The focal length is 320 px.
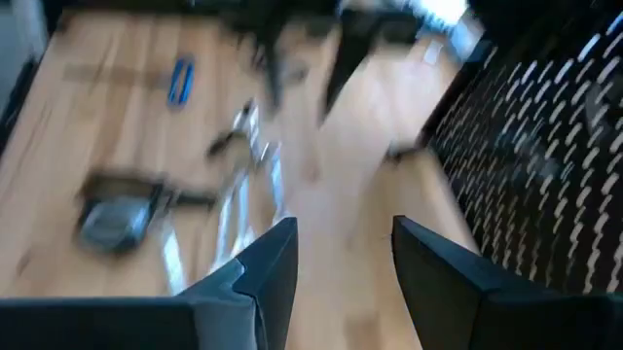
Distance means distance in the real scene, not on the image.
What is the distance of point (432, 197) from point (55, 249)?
49.0cm

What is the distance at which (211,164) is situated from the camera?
0.439m

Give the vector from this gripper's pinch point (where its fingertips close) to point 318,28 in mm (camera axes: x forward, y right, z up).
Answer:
(156, -10, 143)

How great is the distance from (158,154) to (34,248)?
0.169 meters

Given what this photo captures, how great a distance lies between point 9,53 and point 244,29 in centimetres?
45.5

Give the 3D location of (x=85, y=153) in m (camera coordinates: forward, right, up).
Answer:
(0.414, -0.309, 0.031)

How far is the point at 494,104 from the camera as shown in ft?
1.265

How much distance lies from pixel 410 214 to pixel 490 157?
0.131 metres

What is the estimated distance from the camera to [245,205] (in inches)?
16.48

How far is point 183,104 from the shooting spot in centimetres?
47.9

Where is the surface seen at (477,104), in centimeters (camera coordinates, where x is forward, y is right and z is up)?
(40.7, 20.6, 9.4)

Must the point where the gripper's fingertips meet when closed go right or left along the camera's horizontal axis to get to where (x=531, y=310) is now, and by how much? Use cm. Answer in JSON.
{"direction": "right", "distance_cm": 2.1}

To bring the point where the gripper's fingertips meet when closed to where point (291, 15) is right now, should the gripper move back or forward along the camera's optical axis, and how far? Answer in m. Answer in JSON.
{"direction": "forward", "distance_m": 0.147}

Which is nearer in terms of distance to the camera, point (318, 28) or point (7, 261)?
point (318, 28)

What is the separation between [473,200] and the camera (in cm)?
44.5

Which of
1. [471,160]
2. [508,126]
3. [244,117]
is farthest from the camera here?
[244,117]

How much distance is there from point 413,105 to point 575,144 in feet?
0.956

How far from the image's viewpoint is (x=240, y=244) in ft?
1.286

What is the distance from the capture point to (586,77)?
0.292 m

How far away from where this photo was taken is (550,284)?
1.148ft

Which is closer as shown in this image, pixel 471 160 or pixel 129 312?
pixel 129 312

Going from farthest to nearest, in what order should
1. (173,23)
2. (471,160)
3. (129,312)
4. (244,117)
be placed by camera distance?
(173,23) → (244,117) → (471,160) → (129,312)

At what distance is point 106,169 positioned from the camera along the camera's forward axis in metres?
0.407

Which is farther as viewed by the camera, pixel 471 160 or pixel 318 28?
pixel 471 160

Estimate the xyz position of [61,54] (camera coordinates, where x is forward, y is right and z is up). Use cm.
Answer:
(48.3, -39.7, 18.9)

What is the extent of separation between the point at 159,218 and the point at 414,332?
341 millimetres

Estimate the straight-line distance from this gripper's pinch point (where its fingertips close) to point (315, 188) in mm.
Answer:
342
